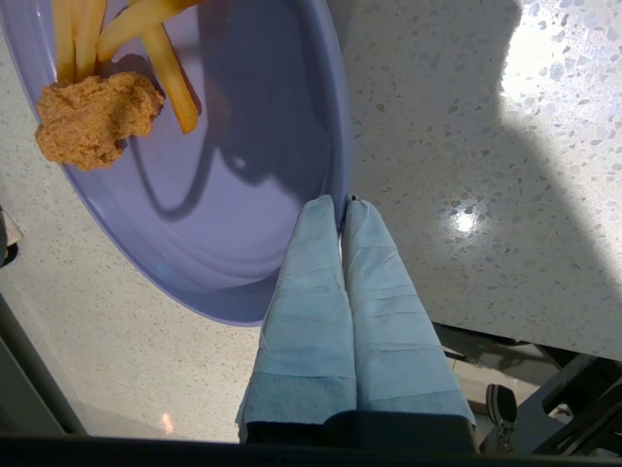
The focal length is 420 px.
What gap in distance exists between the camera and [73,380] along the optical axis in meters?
0.421

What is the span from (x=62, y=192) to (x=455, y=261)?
251 mm

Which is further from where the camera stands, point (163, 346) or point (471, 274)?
point (163, 346)

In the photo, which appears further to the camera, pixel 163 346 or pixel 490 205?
pixel 163 346

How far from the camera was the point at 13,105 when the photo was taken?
240mm

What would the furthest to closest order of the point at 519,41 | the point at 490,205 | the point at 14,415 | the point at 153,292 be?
the point at 14,415
the point at 153,292
the point at 490,205
the point at 519,41

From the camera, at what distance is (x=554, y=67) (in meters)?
0.160

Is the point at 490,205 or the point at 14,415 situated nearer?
the point at 490,205

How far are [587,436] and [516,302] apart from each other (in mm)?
178

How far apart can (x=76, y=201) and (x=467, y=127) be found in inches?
9.59

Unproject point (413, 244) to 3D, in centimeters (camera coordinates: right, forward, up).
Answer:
(5.3, 22.2, -0.6)

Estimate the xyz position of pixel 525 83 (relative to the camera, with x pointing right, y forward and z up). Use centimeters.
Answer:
(8.3, 16.6, 5.9)

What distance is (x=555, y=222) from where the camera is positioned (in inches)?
7.67

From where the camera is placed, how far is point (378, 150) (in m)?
0.197

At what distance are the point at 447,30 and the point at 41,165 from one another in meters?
0.251

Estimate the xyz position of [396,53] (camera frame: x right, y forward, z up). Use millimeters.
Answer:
(35, 172, 74)

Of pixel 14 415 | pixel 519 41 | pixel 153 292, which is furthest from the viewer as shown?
pixel 14 415

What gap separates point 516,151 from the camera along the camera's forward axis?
18.2cm

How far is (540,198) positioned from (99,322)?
0.335m

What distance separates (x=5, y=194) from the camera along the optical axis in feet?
0.946

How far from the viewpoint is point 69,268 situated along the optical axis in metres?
0.317

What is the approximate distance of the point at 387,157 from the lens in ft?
0.650

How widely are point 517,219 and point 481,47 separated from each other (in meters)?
0.081
